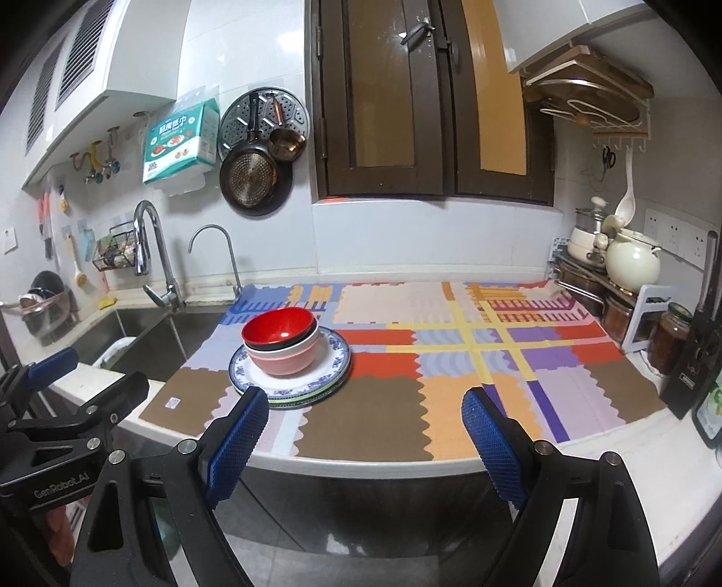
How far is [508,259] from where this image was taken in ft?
2.451

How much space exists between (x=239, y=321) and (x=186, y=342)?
15.6 centimetres

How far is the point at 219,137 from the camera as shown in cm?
60.8

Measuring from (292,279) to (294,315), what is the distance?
0.365 m

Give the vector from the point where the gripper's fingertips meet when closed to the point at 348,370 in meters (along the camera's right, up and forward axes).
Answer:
(-0.029, -0.061, 0.323)

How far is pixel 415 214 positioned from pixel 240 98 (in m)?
0.611

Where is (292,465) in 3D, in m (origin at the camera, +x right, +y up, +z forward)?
(-0.094, -0.199, 0.311)

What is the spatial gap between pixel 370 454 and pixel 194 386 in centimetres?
34.0

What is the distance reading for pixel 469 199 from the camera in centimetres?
70.0

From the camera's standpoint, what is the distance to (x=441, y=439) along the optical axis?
0.328 m

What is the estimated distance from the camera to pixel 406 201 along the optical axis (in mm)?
695

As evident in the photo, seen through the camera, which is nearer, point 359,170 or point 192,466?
point 192,466

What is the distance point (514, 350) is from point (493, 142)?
24.01 inches

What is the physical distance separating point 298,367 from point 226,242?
56.8cm

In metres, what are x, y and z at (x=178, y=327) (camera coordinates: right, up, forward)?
(-0.534, -0.047, 0.669)

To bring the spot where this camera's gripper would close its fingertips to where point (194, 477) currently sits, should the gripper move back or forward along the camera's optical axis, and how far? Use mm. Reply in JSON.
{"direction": "back", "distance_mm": 72}

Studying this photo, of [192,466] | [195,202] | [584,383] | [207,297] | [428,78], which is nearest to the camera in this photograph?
[192,466]

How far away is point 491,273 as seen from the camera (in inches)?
30.09

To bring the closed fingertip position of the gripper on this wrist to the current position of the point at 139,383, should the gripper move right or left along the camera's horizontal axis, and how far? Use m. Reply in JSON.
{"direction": "left", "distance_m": 0.126}

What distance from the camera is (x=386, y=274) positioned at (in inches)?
30.74

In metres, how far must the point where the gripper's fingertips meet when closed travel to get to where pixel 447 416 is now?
0.283

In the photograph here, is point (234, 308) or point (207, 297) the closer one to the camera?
point (234, 308)

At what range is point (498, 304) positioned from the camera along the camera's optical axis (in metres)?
0.658

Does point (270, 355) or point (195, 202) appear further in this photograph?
point (195, 202)

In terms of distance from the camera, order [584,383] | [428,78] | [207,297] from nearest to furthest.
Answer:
[584,383] < [428,78] < [207,297]

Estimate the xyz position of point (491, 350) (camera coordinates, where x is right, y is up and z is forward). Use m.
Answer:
(0.242, -0.076, 0.492)

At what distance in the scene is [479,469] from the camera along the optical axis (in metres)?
0.295
